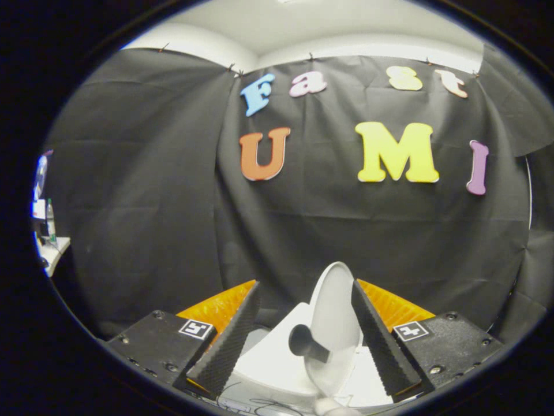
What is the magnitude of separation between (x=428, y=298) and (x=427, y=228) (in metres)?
0.47

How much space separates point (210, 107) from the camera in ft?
3.36

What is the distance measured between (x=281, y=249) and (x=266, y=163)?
572 millimetres

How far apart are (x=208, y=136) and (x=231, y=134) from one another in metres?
0.16

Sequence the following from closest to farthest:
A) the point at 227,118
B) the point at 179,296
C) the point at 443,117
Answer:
1. the point at 443,117
2. the point at 179,296
3. the point at 227,118

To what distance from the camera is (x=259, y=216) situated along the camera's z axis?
1113 millimetres

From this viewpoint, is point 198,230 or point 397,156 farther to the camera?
point 198,230

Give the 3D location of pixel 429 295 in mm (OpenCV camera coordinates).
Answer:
(772, 545, 621)

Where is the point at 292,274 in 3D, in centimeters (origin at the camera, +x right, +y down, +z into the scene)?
(7.8, 44.5, 103.0)

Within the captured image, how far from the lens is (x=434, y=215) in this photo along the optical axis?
620 mm

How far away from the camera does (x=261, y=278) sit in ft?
3.78

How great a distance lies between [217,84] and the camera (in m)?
1.02

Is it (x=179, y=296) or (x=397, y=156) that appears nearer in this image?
(x=397, y=156)

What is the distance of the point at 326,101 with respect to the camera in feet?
2.77

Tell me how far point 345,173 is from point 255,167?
0.53m

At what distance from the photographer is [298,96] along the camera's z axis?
925 mm

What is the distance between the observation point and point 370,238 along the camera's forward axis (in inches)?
31.34

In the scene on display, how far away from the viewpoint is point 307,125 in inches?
36.10

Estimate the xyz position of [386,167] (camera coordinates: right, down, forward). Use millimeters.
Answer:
(492, -220, 728)

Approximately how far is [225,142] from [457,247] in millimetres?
1523

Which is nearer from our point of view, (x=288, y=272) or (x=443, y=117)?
(x=443, y=117)

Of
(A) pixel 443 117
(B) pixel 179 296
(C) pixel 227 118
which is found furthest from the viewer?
(C) pixel 227 118

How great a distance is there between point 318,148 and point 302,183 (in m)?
0.23
